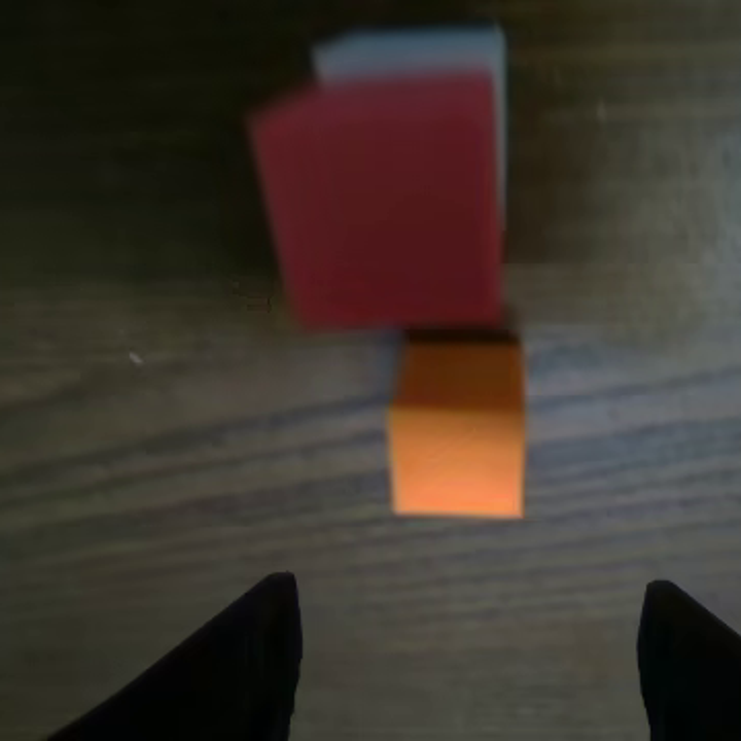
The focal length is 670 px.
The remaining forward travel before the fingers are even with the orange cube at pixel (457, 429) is 35 mm.
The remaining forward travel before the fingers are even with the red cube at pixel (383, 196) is 5 mm.
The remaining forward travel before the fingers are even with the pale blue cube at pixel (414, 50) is 48 mm.
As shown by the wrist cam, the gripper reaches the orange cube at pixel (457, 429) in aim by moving up.
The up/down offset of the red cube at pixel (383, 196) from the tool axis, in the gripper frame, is 59 mm up.
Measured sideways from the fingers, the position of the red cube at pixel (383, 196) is 9 mm left.
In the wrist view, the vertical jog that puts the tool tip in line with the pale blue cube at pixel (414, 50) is 73 mm up.
